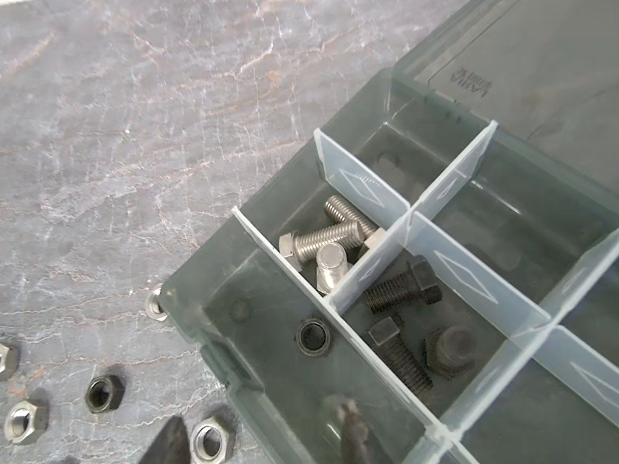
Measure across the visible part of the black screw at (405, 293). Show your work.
Physical size ≈ 3.8 cm
Edge pixels: (372, 311), (435, 277)
Size in the image = √((435 − 372)² + (311 − 277)²) = 72 px
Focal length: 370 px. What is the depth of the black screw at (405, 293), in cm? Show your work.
Depth = focal length × physical size ÷ size in the image = 370 × 3.8 ÷ 72 = 19.5 cm
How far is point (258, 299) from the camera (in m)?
0.246
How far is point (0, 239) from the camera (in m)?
0.331
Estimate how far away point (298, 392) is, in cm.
21.9
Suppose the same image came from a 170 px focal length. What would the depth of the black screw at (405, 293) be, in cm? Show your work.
Depth = focal length × physical size ÷ size in the image = 170 × 3.8 ÷ 72 = 9.0 cm
